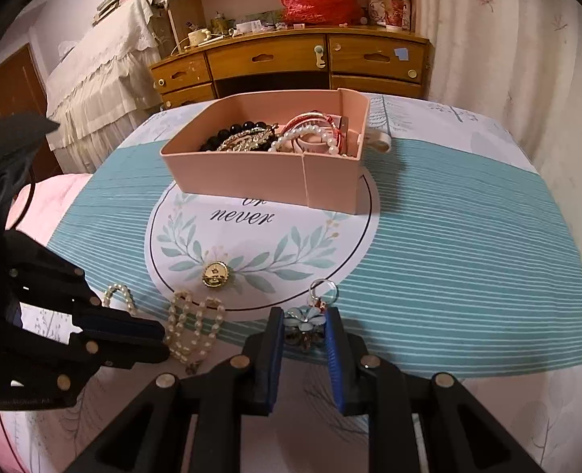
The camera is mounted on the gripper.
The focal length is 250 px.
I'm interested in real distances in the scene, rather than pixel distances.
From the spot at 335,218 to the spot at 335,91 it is 0.14 m.
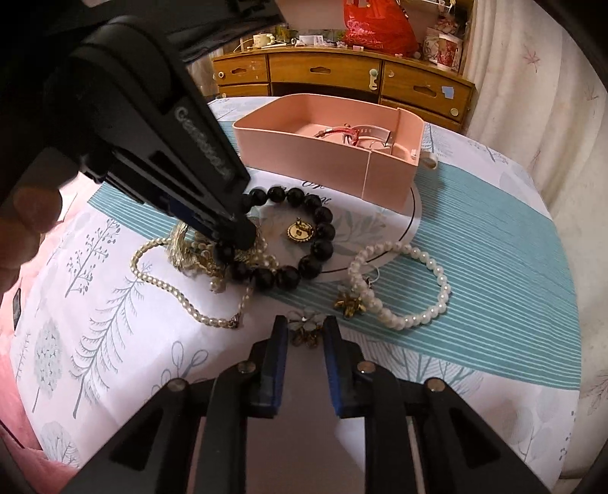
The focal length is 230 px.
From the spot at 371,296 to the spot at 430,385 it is 0.07 m.
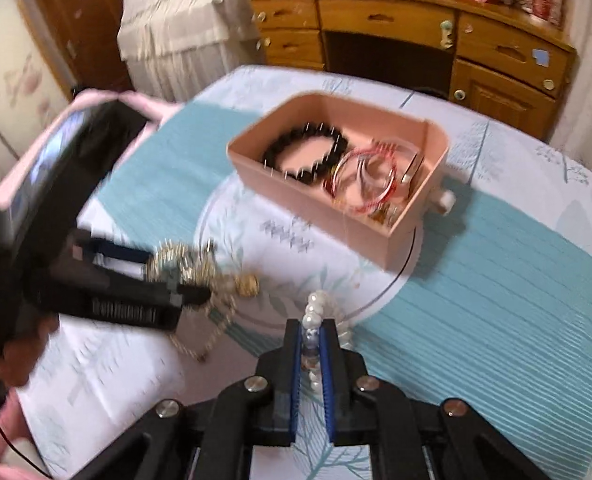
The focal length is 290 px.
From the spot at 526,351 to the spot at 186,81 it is 1.82 m.
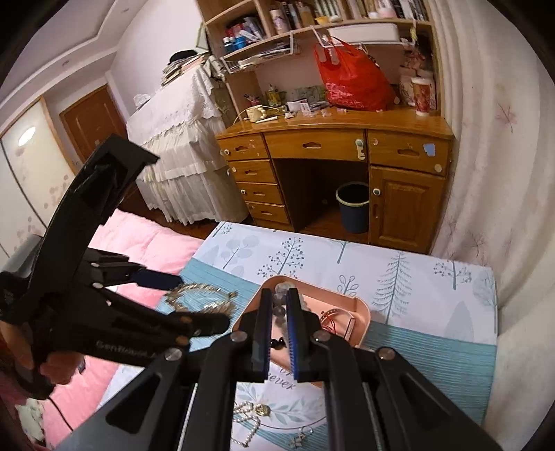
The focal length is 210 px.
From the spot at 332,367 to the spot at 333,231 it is 1.34 m.
